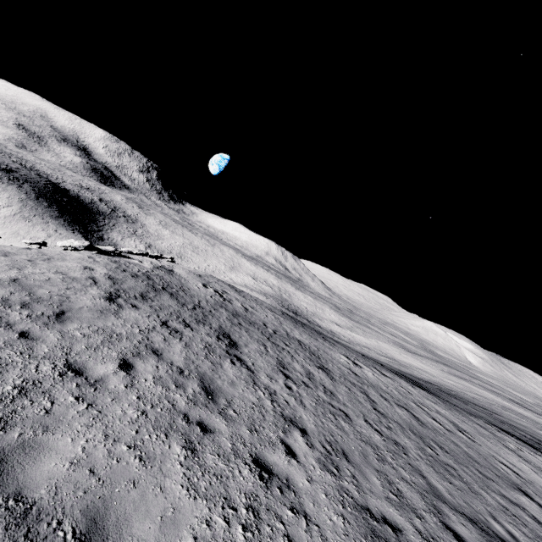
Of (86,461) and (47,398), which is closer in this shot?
(86,461)

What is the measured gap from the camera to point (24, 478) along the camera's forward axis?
3.21m

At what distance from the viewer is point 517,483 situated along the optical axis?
10.8 metres

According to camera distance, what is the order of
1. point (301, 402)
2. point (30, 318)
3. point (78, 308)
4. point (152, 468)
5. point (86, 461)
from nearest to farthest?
point (86, 461), point (152, 468), point (30, 318), point (78, 308), point (301, 402)

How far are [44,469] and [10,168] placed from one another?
89.7 meters

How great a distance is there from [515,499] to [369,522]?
8262 mm

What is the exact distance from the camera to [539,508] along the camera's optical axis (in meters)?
9.43

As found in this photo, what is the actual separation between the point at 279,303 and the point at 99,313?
6195 centimetres

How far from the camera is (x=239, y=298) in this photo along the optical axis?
805 inches

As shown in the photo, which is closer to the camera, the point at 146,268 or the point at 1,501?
the point at 1,501

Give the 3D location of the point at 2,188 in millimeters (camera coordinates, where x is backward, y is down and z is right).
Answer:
(-57156, -17415, -56531)

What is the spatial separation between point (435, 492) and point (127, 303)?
10868 millimetres

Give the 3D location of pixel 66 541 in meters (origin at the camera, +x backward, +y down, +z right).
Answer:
(-2.85, 2.84, -2.15)

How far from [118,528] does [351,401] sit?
9324 millimetres

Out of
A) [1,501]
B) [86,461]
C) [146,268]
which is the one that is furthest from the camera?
[146,268]

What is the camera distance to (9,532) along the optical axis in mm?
2717

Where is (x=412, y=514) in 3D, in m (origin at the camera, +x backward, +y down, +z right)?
(-5.91, 5.31, 3.08)

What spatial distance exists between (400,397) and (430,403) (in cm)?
397

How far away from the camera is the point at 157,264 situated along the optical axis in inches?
771

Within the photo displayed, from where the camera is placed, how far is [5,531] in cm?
271

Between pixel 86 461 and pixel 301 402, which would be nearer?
pixel 86 461

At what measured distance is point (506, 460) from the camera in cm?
1308

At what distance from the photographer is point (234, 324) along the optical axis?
13.2m
